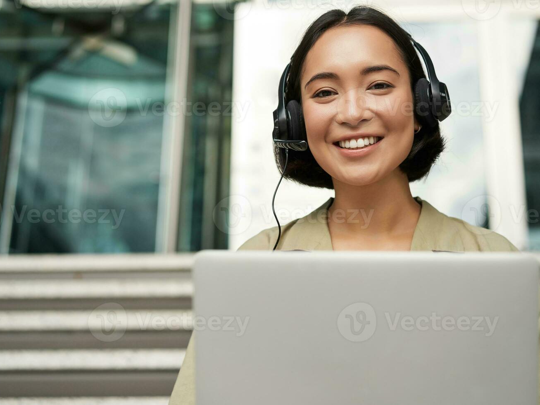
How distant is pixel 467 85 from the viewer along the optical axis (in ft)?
13.5

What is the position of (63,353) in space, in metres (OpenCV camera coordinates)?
(-0.75, 0.55, 2.29)

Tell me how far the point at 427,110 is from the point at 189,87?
11.7 feet

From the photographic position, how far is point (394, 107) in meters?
1.06

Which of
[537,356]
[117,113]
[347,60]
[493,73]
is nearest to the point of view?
[537,356]

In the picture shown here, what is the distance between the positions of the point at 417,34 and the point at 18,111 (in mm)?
3120

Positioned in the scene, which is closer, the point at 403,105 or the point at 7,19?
the point at 403,105

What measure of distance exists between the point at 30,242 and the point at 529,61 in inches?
154

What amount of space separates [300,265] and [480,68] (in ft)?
12.6

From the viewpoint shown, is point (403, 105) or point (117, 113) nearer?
point (403, 105)

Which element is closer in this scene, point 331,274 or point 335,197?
point 331,274

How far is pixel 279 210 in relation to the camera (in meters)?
3.93

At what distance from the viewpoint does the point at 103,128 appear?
16.4ft

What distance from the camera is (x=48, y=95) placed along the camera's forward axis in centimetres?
504

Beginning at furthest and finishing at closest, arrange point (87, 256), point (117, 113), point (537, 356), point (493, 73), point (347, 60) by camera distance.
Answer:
1. point (117, 113)
2. point (493, 73)
3. point (87, 256)
4. point (347, 60)
5. point (537, 356)

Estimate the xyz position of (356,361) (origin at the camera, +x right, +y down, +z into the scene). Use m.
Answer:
(0.10, 0.19, 0.71)

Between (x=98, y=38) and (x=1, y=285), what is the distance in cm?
287

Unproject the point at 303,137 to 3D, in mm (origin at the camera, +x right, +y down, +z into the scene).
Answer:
(66, -125, 1161)

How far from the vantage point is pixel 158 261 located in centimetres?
313

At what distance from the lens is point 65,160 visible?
16.2 feet

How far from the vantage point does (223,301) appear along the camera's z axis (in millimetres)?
742

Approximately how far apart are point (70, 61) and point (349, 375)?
4.88 metres

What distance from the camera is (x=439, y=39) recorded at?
4.25 m
